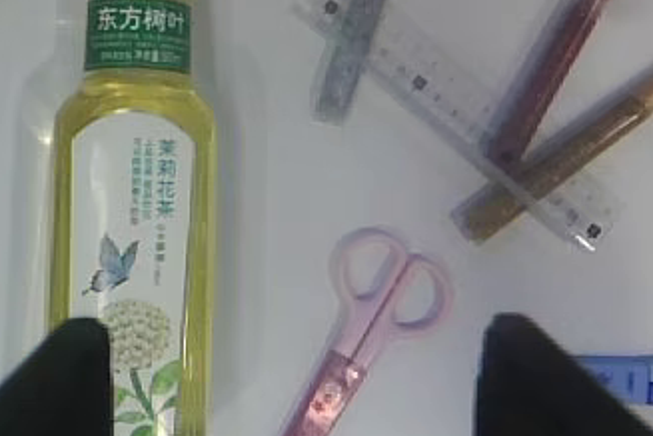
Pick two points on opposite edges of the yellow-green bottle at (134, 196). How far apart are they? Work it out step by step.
Real size ≈ 5.8 cm
Edges: (54, 194), (214, 199)
Size in the image = sqrt((214 - 54)^2 + (199 - 194)^2) = 160 px
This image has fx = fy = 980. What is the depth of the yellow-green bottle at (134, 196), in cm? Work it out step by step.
Depth = focal length * real size / size in the image = 980 * 5.8 / 160 = 35.5 cm
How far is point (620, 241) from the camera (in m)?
0.442
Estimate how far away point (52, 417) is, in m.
0.092
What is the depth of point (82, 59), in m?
0.412
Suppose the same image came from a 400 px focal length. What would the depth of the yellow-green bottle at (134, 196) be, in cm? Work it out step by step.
Depth = focal length * real size / size in the image = 400 * 5.8 / 160 = 14.5 cm
